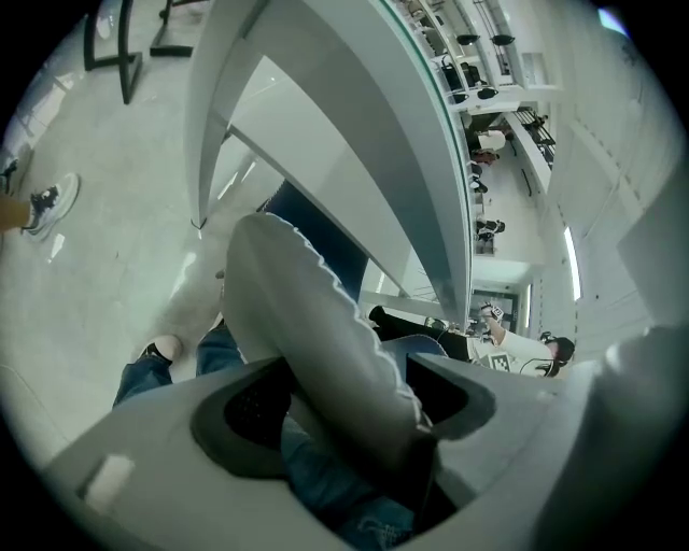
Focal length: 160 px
Distance from camera: which is greater, pixel <259, 145> or pixel <256, 206>? Reply in plain English.

That would be pixel <256, 206>.

When you look at this photo, can you tell me which of the two, pixel <309, 154> or pixel <193, 243>, is positioned farther away from the camera that took it? Reply in plain English.

Pixel <193, 243> is more distant.

the depth at pixel <368, 147>? Reply in plain English.

Depth: 8.4 centimetres.

Estimate the distance from the camera to pixel <336, 149>. Reply in plain English.

It's 25.9 centimetres away.

Along the viewing direction, how far away is pixel <317, 181>? Reply in plain English.

It's about 24.2 centimetres away.

